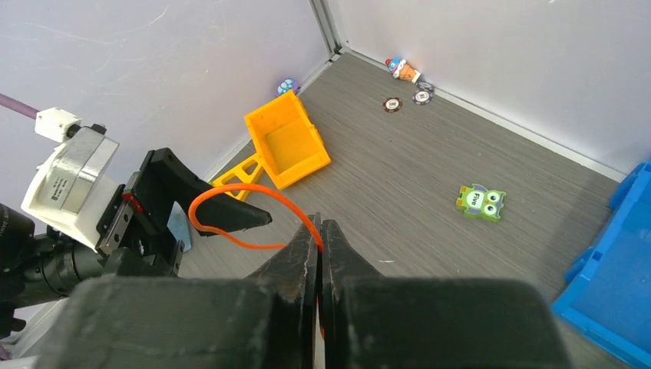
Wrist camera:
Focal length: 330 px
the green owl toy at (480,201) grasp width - 66 mm
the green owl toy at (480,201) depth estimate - 538 mm
